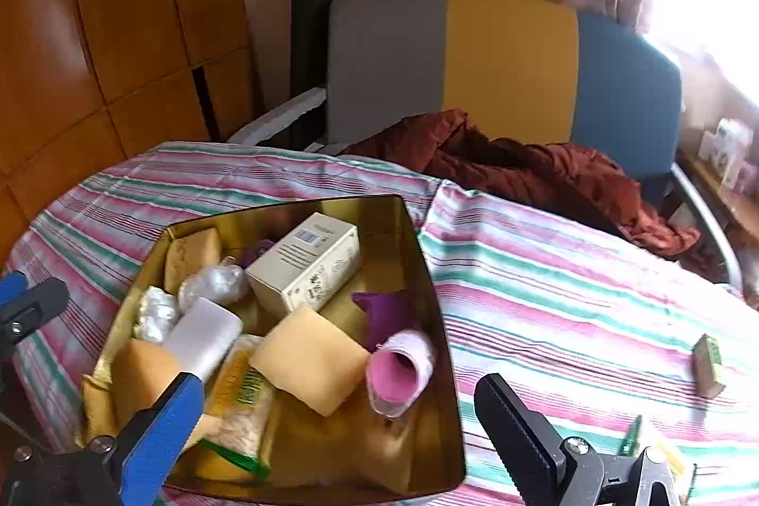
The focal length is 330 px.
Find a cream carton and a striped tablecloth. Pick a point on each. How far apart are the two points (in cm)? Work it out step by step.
Cream carton: at (306, 261), depth ≈ 26.8 cm
Striped tablecloth: at (578, 280), depth ≈ 29.1 cm
Offset in the image plane ≈ 29.5 cm
Depth offset = 29.1 - 26.8 = 2.3 cm
Distance = √(offset in the image plane² + depth offset²) = √(29.5² + 2.3²) = 29.6 cm
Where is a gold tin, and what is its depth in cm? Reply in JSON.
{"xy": [438, 333], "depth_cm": 21.6}
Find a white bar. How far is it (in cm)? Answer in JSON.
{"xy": [205, 335], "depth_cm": 24.4}
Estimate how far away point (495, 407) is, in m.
0.090
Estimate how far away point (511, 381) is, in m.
0.227
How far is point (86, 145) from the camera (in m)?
0.683
